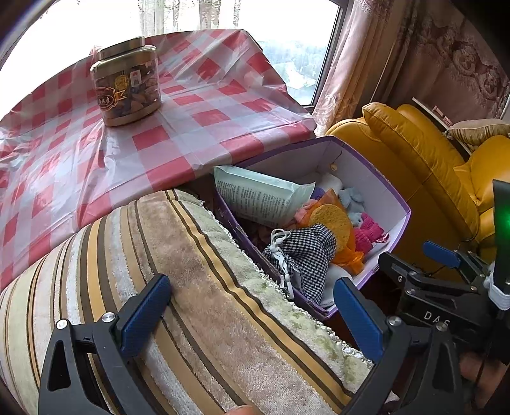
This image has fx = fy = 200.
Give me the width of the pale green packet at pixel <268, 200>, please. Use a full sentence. Side to side, the width of the pale green packet at pixel <268, 200> is about 6.5cm.
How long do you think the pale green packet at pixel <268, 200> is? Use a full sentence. In the real world, the longest dimension of the pale green packet at pixel <268, 200> is about 10.5cm.
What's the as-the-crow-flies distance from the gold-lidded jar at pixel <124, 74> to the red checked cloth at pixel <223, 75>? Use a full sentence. The estimated distance from the red checked cloth at pixel <223, 75> to the gold-lidded jar at pixel <124, 74> is 24.4cm.
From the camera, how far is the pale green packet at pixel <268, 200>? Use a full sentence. The pale green packet at pixel <268, 200> lies at roughly 23.4cm from the camera.
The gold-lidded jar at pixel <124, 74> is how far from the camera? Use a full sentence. Relative to the camera, the gold-lidded jar at pixel <124, 74> sits at a depth of 19.5cm.
